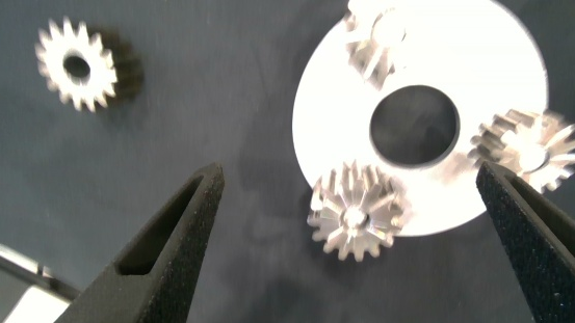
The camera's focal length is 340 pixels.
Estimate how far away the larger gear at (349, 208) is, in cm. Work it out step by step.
Actual size ≈ 5.2 cm
Endpoints: (313, 188), (396, 235)
Size in pixels = √((396 - 313)² + (235 - 188)²) = 95 px
Distance = focal length · actual size / size in pixels = 340 · 5.2 / 95 = 18.6 cm
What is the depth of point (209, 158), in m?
0.21
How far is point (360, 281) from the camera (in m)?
0.24
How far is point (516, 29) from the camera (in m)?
0.17
